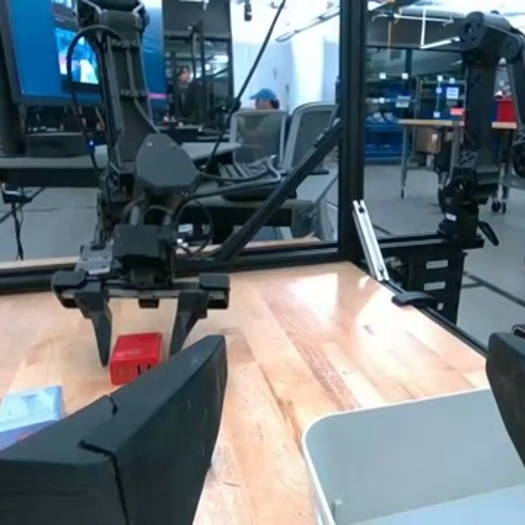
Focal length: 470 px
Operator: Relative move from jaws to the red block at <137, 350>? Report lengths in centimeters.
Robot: 18.2 cm to the left, 18.0 cm down, 31.0 cm forward
